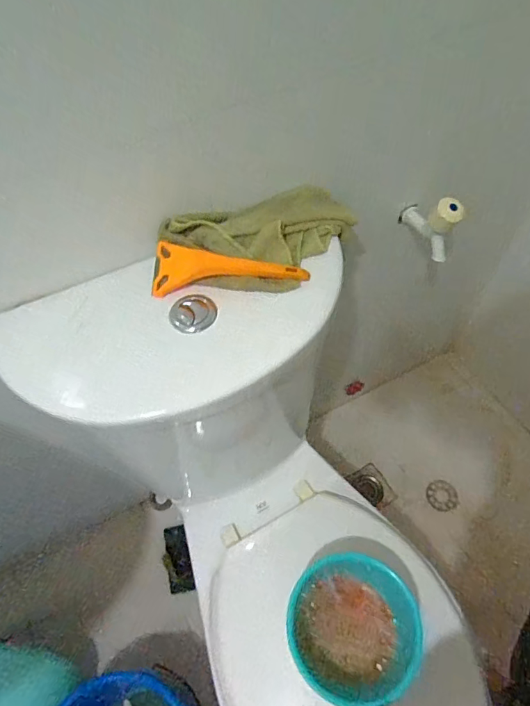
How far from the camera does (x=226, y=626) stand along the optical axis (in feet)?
2.141

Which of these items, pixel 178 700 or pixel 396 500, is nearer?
pixel 178 700

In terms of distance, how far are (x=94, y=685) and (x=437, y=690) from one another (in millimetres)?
635

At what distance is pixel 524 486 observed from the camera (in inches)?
41.23

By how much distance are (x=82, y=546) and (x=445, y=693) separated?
0.716m

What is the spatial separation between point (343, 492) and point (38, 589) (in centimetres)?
62.9

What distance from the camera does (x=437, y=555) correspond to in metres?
0.995

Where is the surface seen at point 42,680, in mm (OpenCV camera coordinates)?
(-403, 592, 811)

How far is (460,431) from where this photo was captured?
3.584 ft

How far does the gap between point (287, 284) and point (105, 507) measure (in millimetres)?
753

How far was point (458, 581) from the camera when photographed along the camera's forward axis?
3.153 feet

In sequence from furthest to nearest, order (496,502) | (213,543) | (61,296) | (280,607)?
1. (496,502)
2. (213,543)
3. (280,607)
4. (61,296)

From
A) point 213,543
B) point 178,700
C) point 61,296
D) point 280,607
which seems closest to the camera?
point 61,296

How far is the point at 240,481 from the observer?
0.758 metres

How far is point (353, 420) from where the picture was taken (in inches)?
43.43

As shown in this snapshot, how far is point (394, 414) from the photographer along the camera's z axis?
3.616ft

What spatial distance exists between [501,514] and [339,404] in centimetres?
44.4

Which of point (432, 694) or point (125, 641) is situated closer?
point (432, 694)

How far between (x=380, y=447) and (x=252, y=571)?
0.533m

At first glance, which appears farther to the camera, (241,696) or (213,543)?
(213,543)

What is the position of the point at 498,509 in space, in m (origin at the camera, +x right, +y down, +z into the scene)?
(0.541, 0.364, 1.041)

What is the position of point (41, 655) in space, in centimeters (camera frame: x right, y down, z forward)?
(-41.5, 56.3, 83.4)

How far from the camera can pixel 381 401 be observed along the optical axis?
3.601 feet
